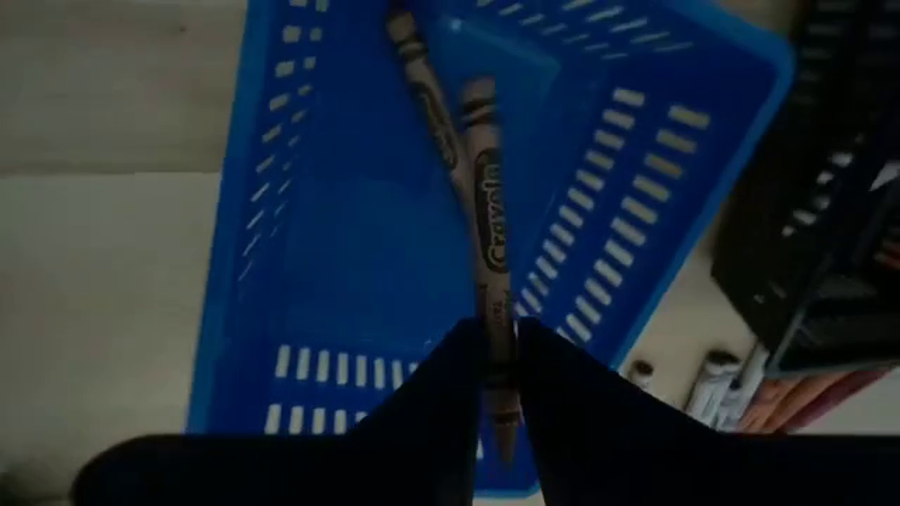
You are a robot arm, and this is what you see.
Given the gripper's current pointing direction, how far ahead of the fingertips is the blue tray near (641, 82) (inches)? Approx. 2.0 inches.
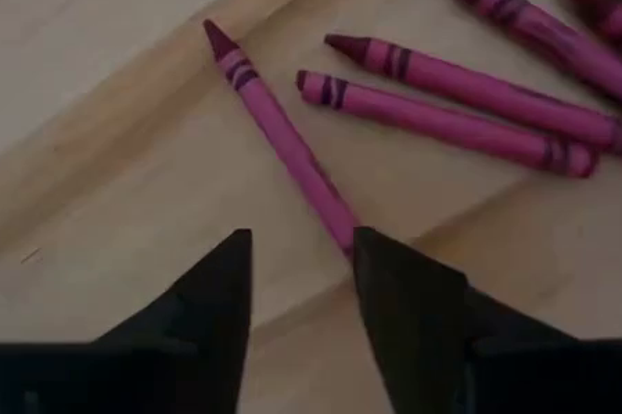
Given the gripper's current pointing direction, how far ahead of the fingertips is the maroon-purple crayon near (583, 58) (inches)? Approx. 0.9 inches.
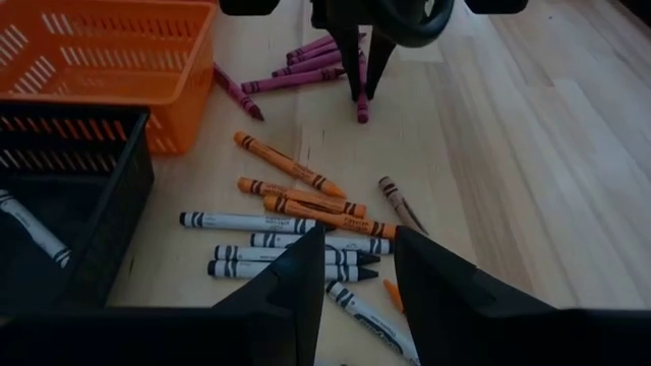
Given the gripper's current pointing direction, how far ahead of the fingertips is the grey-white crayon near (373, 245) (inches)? Approx. 2.8 inches.
